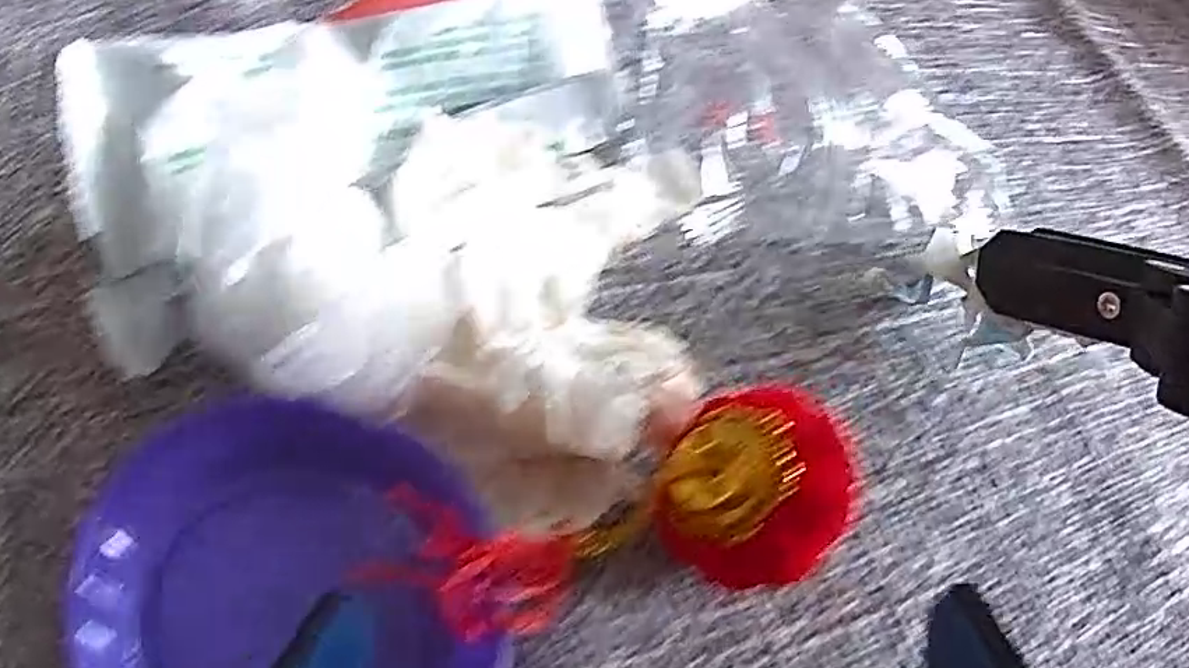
From this photo, how wide is the red ornament at x=759, y=480?
A) 5.9 centimeters
B) 3.2 centimeters
B) 3.2 centimeters

How far would I have to move to get from the purple plate at x=253, y=506 to the red ornament at x=759, y=480 in a straight line?
A) 9.1 centimeters
B) 14.4 centimeters
C) 5.7 centimeters
D) 22.9 centimeters
A) 9.1 centimeters

What's the camera depth reading for the red ornament at x=759, y=480?
A) 29.0 centimeters
B) 14.0 centimeters
B) 14.0 centimeters

How far away from the viewer does the purple plate sit?
A) 14.4 centimeters
B) 129.1 centimeters
C) 62.2 centimeters
D) 30.0 centimeters
A) 14.4 centimeters

